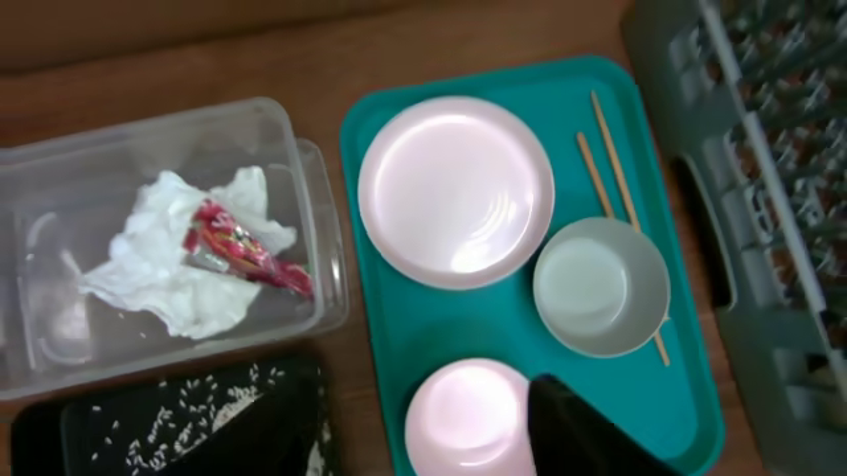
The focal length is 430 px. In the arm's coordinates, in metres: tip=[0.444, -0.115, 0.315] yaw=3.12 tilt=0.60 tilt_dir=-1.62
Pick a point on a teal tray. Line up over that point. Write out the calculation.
Teal tray: at (437, 325)
Where the gripper would land: (415, 320)
Offset right in the picture ≈ 0.021 m
Offset up in the picture ≈ -0.005 m
Picture right, in the arm's axes = (cos(yaw), sin(yaw)) = (cos(3.12), sin(3.12)) = (-1.000, 0.022)
Picture up, in the arm's axes = (-sin(yaw), cos(yaw)) = (-0.022, -1.000)
Move = offset right × picture right + offset up × picture up = 0.021 × (-1.000, 0.022) + (-0.005) × (-0.022, -1.000) = (-0.021, 0.005) m
Goal = tip + move = (0.444, -0.115) + (-0.021, 0.005) = (0.423, -0.110) m
Distance to move = √((-0.021)² + 0.005²) = 0.022 m
Already lined up (within 0.02 m)? 0.022 ≥ 0.02, so no
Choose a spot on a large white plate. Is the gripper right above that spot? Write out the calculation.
Large white plate: at (457, 196)
Where the gripper would land: (415, 320)
Offset right in the picture ≈ 0.039 m
Offset up in the picture ≈ 0.122 m
Picture right, in the arm's axes = (cos(yaw), sin(yaw)) = (cos(3.12), sin(3.12)) = (-1.000, 0.022)
Picture up, in the arm's axes = (-sin(yaw), cos(yaw)) = (-0.022, -1.000)
Move = offset right × picture right + offset up × picture up = 0.039 × (-1.000, 0.022) + 0.122 × (-0.022, -1.000) = (-0.042, -0.121) m
Goal = tip + move = (0.444, -0.115) + (-0.042, -0.121) = (0.402, -0.236) m
Distance to move = √((-0.042)² + (-0.121)²) = 0.128 m
Lined up (within 0.02 m)? 0.128 ≥ 0.02, so no
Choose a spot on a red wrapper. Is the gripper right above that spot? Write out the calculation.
Red wrapper: at (221, 245)
Where the gripper would land: (415, 320)
Offset right in the picture ≈ -0.168 m
Offset up in the picture ≈ 0.063 m
Picture right, in the arm's axes = (cos(yaw), sin(yaw)) = (cos(3.12), sin(3.12)) = (-1.000, 0.022)
Picture up, in the arm's axes = (-sin(yaw), cos(yaw)) = (-0.022, -1.000)
Move = offset right × picture right + offset up × picture up = -0.168 × (-1.000, 0.022) + 0.063 × (-0.022, -1.000) = (0.167, -0.067) m
Goal = tip + move = (0.444, -0.115) + (0.167, -0.067) = (0.611, -0.182) m
Distance to move = √(0.167² + (-0.067)²) = 0.180 m
Lined up (within 0.02 m)? 0.180 ≥ 0.02, so no
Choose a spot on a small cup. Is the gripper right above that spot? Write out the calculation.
Small cup: at (601, 282)
Where the gripper would land: (415, 320)
Offset right in the picture ≈ 0.179 m
Offset up in the picture ≈ 0.039 m
Picture right, in the arm's axes = (cos(yaw), sin(yaw)) = (cos(3.12), sin(3.12)) = (-1.000, 0.022)
Picture up, in the arm's axes = (-sin(yaw), cos(yaw)) = (-0.022, -1.000)
Move = offset right × picture right + offset up × picture up = 0.179 × (-1.000, 0.022) + 0.039 × (-0.022, -1.000) = (-0.180, -0.035) m
Goal = tip + move = (0.444, -0.115) + (-0.180, -0.035) = (0.264, -0.150) m
Distance to move = √((-0.180)² + (-0.035)²) = 0.183 m
Lined up (within 0.02 m)? 0.183 ≥ 0.02, so no
